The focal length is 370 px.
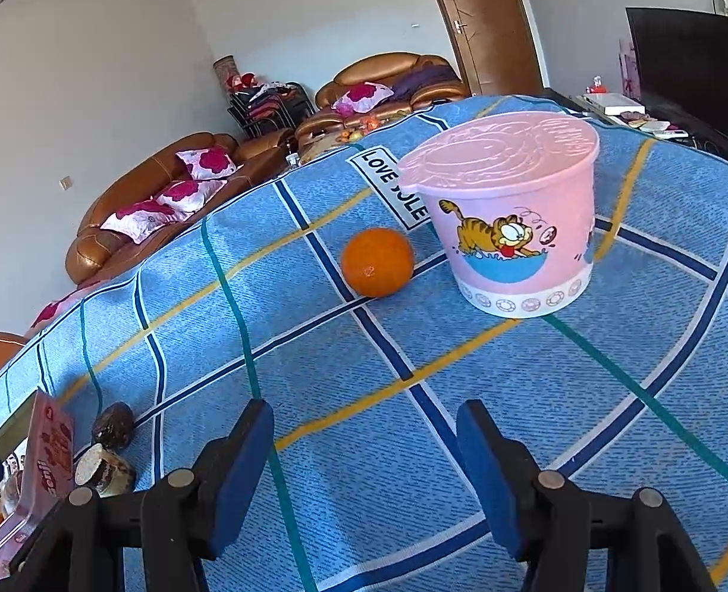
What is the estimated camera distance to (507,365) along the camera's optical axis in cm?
16.2

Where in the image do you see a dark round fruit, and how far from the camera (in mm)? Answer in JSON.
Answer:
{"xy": [113, 425], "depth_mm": 193}

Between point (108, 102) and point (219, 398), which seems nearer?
point (219, 398)

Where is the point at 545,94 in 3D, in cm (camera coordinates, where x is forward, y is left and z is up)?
(316.0, -195.0, 218.6)

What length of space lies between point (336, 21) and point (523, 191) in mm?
4109

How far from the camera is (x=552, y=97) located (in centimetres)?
304.2

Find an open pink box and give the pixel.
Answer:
[50,454]

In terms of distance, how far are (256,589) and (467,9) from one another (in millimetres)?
4235

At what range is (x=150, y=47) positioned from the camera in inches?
99.40

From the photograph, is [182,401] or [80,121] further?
[80,121]

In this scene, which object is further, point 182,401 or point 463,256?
point 182,401

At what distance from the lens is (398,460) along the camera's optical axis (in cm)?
14.3

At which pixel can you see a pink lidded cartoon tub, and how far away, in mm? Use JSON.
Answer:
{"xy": [514, 210], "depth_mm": 138}

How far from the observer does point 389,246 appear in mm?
222

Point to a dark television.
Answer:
(686, 74)

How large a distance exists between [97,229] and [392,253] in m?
2.444

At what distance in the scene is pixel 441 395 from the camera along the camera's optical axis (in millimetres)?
162

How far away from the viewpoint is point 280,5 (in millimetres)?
2963

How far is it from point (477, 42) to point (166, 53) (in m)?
3.198

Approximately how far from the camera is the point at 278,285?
265mm

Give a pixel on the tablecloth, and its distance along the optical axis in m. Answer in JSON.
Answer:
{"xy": [369, 466], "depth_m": 0.144}

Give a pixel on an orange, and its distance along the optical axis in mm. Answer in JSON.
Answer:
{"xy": [377, 262], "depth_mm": 220}

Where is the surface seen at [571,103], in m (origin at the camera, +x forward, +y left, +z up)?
(2.651, -1.912, 1.800)
